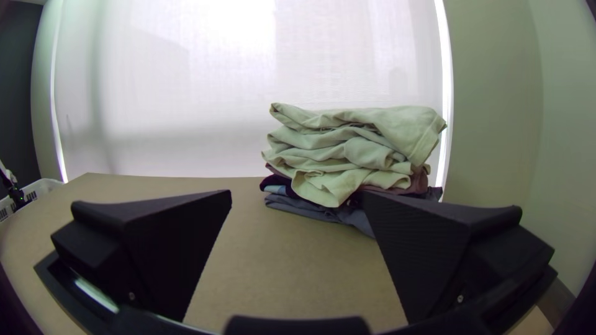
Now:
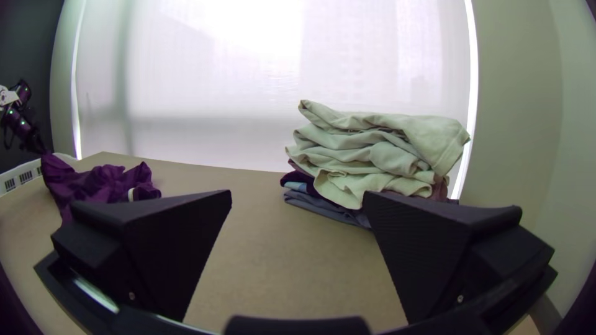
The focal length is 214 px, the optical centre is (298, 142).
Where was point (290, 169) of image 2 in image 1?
[268, 172]
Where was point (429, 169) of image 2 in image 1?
[405, 160]
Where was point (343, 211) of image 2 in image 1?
[323, 210]
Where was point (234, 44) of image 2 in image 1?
[205, 54]
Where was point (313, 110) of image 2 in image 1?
[285, 112]
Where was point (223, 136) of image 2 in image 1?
[202, 146]
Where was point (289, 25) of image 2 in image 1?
[257, 29]
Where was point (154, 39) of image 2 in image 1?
[127, 55]
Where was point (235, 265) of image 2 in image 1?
[221, 273]
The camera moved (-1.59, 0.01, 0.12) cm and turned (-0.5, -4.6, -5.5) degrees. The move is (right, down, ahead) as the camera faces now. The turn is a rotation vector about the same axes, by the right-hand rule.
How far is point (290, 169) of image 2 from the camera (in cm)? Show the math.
In image 1: (268, 172)
Lens distortion: small
With the camera's turn undone = (268, 172) rotated by (0.5, 4.6, 5.5) degrees = (283, 168)
Parallax in x = 283 - 290 = -7 px, too small to triangulate
Estimated depth ≈ 67.7 cm
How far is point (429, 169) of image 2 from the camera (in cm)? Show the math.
In image 1: (405, 160)
Lens distortion: too large to triangulate
Estimated depth ≈ 26.3 cm
